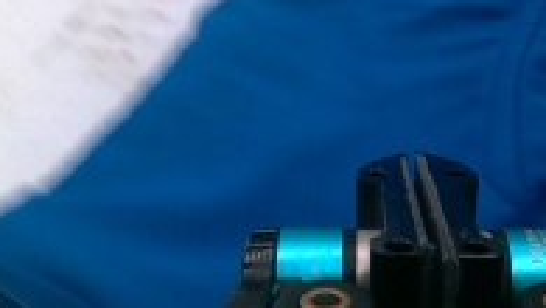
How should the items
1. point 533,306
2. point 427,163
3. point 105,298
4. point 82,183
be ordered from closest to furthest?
point 533,306 < point 427,163 < point 105,298 < point 82,183

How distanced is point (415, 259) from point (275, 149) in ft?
0.340

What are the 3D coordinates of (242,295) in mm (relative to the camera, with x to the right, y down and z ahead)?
(-4, 20, 87)

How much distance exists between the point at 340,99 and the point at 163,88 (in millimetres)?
62

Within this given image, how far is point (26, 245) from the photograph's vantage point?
0.174 meters

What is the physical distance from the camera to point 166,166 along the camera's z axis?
189 mm

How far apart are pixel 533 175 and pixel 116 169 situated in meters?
0.123

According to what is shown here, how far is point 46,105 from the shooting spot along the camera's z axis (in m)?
0.231

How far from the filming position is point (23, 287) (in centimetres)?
16.1

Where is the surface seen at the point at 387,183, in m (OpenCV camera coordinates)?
(0.021, 0.005, 0.111)

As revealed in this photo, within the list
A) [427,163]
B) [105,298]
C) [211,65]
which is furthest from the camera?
[211,65]

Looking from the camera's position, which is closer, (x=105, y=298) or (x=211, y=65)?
(x=105, y=298)

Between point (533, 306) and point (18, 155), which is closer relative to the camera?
point (533, 306)

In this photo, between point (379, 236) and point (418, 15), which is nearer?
point (379, 236)

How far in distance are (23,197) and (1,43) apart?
9.3 centimetres

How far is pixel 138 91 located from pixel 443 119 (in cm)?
10.7

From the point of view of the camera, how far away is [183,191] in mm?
180

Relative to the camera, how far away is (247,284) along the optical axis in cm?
8.9

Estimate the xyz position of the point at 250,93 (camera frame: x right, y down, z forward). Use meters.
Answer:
(-0.006, -0.019, 0.201)

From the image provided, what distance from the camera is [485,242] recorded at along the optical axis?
3.27 inches

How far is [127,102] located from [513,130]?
12.9 centimetres

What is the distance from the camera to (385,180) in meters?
0.112

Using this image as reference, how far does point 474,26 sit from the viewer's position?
0.642 feet
